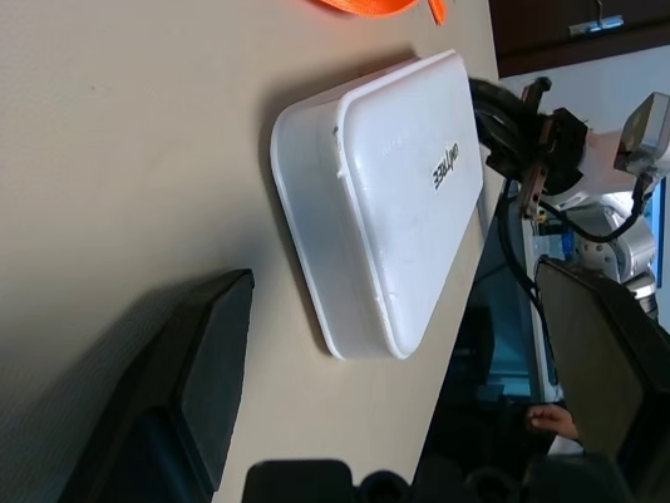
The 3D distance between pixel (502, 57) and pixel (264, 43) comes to 212 centimetres.
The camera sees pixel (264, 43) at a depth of 16 centimetres.
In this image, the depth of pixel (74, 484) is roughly 7 centimetres.
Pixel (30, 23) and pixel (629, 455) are 13 centimetres apart.
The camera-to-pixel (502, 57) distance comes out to 201 centimetres.
